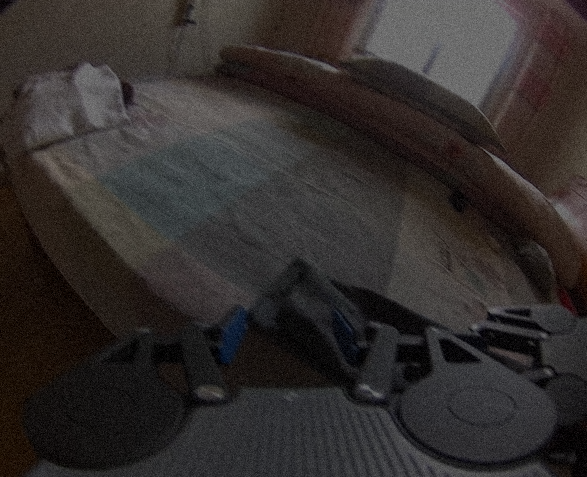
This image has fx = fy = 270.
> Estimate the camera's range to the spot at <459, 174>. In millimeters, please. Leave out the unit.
836
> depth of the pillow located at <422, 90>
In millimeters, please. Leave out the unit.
808
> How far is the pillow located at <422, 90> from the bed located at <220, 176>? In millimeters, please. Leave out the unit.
866
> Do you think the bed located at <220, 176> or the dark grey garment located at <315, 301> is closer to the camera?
dark grey garment
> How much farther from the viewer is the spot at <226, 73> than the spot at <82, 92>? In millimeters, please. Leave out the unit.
681
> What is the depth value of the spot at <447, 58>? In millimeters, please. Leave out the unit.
1834
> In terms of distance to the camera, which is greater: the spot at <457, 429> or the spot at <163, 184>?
spot at <163, 184>
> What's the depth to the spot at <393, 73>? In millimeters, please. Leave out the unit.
816
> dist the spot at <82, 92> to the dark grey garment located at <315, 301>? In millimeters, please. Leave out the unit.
557
